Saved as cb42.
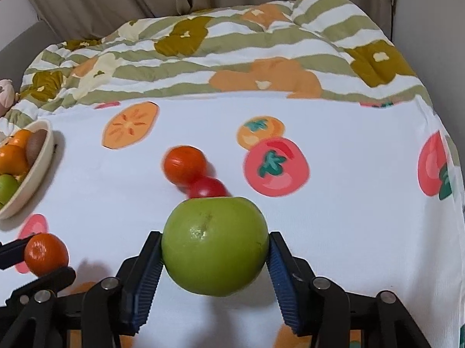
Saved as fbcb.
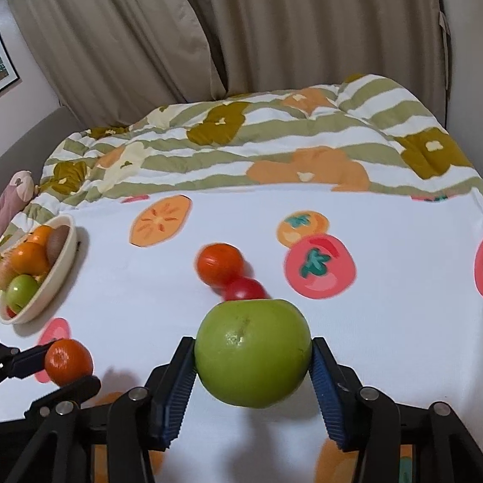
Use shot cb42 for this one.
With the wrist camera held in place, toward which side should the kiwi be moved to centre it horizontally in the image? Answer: Right
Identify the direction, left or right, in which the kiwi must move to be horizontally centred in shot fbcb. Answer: Right
